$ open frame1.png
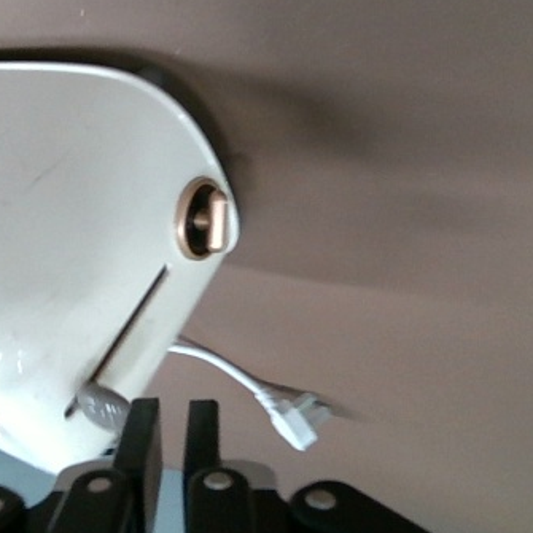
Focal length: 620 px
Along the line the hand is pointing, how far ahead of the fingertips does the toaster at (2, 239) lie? 7.8 centimetres more.
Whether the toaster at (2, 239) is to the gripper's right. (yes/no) No.
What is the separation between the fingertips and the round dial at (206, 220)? Close to 14.1 centimetres.
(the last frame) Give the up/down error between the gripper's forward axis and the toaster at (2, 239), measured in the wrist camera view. Jog 3.2 centimetres up.
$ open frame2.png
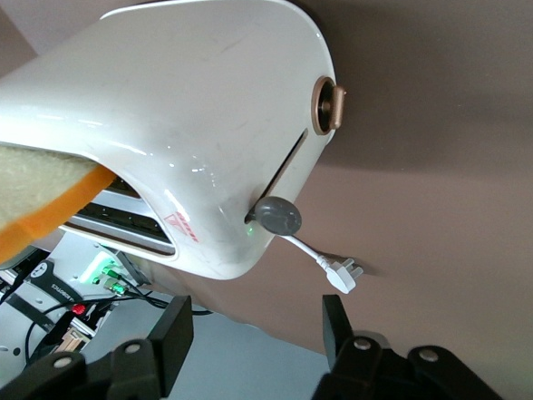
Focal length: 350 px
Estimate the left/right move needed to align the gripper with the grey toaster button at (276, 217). Estimate: 0.7 centimetres to the right.
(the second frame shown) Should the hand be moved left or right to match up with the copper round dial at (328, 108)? I'd say right.
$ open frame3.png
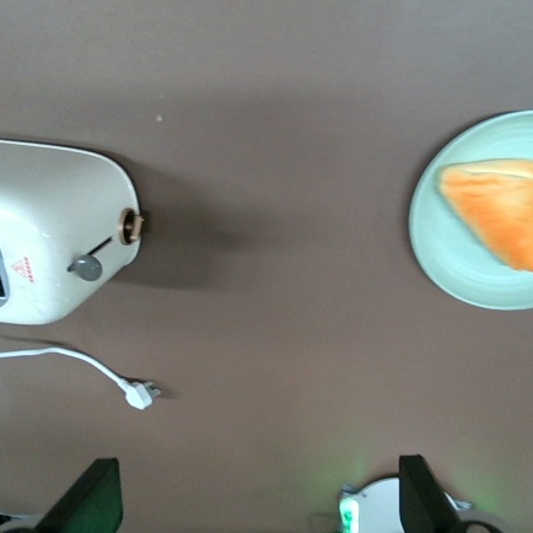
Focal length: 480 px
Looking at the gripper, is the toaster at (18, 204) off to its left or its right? Going by the photo, left.
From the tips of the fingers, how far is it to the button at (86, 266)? The button at (86, 266) is 31.0 centimetres away.
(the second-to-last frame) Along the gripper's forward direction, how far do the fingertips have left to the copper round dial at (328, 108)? 9.5 centimetres or so.
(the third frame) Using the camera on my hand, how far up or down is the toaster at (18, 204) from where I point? Move 9.4 centimetres up.
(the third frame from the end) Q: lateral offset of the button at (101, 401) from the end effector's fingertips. About 3.3 centimetres to the left.
